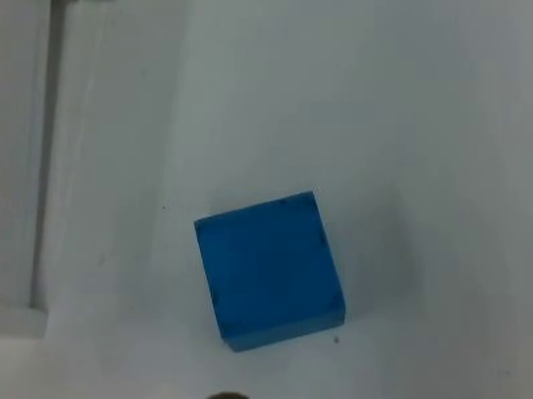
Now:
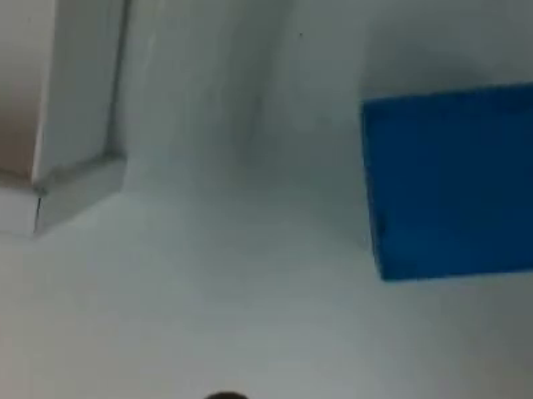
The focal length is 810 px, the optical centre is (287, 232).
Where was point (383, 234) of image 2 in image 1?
[217, 303]
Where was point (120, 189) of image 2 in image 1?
[43, 333]
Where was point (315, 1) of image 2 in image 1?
[174, 186]
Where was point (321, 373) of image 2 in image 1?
out of view
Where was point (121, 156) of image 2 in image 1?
[44, 310]
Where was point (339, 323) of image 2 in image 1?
out of view
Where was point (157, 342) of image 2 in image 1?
out of view
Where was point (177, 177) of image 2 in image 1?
[85, 317]
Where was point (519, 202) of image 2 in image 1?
[305, 267]
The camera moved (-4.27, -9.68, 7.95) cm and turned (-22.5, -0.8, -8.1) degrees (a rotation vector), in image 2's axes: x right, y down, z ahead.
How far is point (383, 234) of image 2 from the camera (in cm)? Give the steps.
Match in image 1: (217, 303)
Lens distortion: small
With the camera's turn undone = (217, 303) rotated by (22.5, 0.8, 8.1) degrees = (239, -33)
Disparity in y = -33 - 234 = -267 px
Pixels from centre = -33 - 232 = -265 px
Depth = (focal length * move down - pixels from centre * move ahead) / disparity = (810 * (-9.68) - (-265) * 7.95) / (-267) = (-7840.8 - (-2106.75)) / (-267) = -5734.05 / (-267) = 21.5 cm
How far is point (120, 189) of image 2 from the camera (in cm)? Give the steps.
Match in image 1: (43, 333)
Lens distortion: small
With the camera's turn undone = (43, 333) rotated by (22.5, 0.8, 8.1) degrees = (58, -26)
Disparity in y = -26 - 189 = -215 px
Pixels from centre = -26 - 232 = -258 px
Depth = (focal length * move down - pixels from centre * move ahead) / disparity = (810 * (-9.68) - (-258) * 7.95) / (-215) = (-7840.8 - (-2051.1)) / (-215) = -5789.7 / (-215) = 26.9 cm
